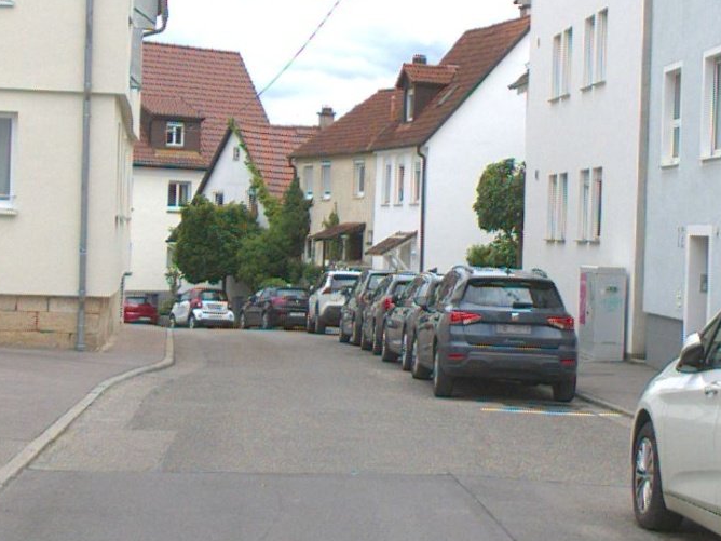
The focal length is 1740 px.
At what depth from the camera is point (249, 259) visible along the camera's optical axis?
2702 inches

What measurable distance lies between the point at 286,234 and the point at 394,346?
4023 cm

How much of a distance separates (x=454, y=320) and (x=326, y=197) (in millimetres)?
46037

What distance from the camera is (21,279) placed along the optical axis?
2652 centimetres

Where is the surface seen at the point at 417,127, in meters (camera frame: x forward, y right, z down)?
(59.25, 1.91, -4.63)

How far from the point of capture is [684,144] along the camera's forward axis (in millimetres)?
26013

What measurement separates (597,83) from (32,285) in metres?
11.6

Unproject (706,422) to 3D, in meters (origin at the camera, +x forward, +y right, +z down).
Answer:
(9.49, 1.87, 0.79)

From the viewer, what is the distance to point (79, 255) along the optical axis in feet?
87.4

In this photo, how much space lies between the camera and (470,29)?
209 ft

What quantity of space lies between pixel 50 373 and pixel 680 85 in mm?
11155

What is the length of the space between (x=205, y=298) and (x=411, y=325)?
1567 inches

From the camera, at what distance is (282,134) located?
247ft

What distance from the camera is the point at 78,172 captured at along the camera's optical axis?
26605 millimetres

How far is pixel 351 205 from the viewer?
211 ft

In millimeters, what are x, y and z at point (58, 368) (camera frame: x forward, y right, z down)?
(22795, -3955, 1223)

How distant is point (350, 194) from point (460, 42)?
666cm

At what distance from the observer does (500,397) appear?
21260 millimetres

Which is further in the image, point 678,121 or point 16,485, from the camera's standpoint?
point 678,121
